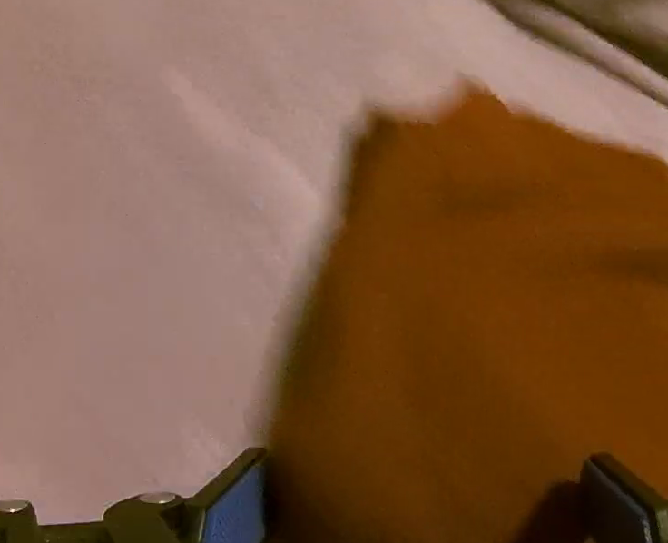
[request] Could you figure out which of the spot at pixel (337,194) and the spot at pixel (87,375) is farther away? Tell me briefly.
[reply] The spot at pixel (337,194) is more distant.
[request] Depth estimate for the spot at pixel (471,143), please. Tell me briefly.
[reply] Around 272 millimetres.
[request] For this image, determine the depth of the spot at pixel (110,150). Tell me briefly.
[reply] It's about 219 millimetres away.
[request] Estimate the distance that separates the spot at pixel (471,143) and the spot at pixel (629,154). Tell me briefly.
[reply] It's about 113 millimetres.
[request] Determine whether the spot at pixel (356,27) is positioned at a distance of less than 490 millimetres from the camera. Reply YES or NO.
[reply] YES
